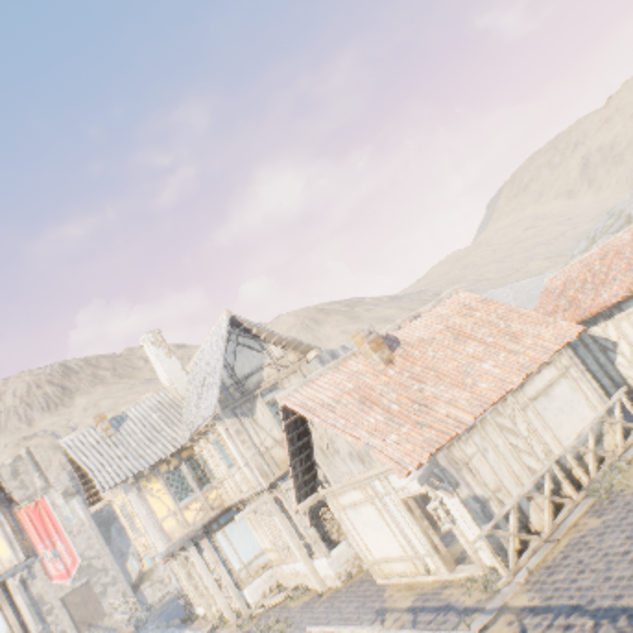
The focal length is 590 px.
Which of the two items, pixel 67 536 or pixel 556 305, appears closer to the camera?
pixel 556 305

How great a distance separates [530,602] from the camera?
11.5 metres

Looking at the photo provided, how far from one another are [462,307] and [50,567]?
55002mm

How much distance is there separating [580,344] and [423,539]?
934 cm

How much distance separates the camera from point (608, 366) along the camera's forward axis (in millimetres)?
19964

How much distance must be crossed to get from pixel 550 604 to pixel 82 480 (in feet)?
66.0

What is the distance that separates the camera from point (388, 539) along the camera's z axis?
53.7ft

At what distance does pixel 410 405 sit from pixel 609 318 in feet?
27.2

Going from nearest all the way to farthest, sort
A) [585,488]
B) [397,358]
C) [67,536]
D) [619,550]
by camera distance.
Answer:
[619,550]
[585,488]
[397,358]
[67,536]

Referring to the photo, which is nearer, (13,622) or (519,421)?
(519,421)

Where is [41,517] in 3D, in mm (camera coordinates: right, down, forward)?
(-28075, 20519, 58349)

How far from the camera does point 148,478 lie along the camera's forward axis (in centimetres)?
2288

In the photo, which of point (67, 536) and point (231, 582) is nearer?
point (231, 582)

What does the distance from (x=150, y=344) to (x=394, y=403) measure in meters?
15.0

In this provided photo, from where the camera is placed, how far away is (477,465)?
13.9 m

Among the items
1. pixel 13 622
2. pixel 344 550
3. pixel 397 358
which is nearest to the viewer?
pixel 397 358

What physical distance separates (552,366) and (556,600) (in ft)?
22.1

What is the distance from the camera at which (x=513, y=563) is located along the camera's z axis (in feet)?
42.0

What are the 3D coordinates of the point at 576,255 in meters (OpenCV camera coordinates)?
(13.92, -3.26, 33.03)

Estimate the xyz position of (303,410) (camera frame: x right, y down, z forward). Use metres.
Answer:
(-0.39, 2.42, 15.08)

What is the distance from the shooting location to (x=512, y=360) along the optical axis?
636 inches

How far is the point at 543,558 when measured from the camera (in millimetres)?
12830

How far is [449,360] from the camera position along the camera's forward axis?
1645 cm
